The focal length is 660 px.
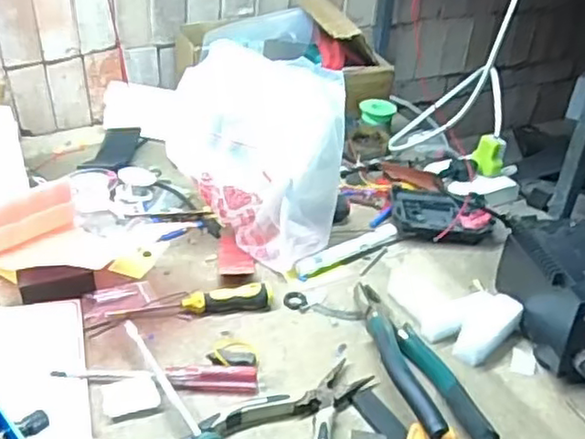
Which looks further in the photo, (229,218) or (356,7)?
(356,7)

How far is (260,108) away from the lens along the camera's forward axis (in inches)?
26.63

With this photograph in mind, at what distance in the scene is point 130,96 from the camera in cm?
94.1

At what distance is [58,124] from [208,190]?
1.235 ft

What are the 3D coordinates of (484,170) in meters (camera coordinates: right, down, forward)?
(0.237, -0.060, 0.834)

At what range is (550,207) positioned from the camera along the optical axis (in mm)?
825

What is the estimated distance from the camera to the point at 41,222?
692 millimetres

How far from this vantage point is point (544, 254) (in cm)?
61.0

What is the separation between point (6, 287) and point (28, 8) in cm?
39.6

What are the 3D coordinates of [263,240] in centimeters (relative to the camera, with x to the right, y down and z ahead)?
(-3.1, 2.2, 70.9)

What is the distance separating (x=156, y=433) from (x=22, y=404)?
11.1 centimetres

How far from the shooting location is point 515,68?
1.344 metres

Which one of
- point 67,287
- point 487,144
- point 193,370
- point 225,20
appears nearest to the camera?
point 193,370

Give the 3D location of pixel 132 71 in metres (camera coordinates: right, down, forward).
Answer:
(-0.230, -0.213, 0.947)

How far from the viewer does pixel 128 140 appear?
880 millimetres

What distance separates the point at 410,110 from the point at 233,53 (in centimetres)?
55.8

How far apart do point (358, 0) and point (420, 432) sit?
73.7 centimetres

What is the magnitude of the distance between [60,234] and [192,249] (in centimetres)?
14.8

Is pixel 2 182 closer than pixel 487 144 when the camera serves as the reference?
Yes

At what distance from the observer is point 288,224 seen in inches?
26.67

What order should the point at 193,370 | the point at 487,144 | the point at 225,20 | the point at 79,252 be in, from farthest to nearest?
1. the point at 225,20
2. the point at 487,144
3. the point at 79,252
4. the point at 193,370

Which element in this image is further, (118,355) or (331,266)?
(331,266)

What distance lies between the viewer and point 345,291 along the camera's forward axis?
677 mm
